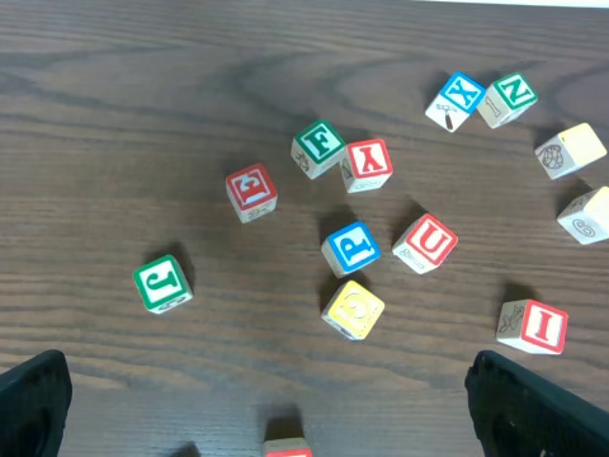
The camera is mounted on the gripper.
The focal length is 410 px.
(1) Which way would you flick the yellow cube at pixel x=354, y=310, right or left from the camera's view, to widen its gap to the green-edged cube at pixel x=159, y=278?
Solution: right
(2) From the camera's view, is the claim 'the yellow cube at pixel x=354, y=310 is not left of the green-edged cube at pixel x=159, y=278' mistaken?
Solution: no
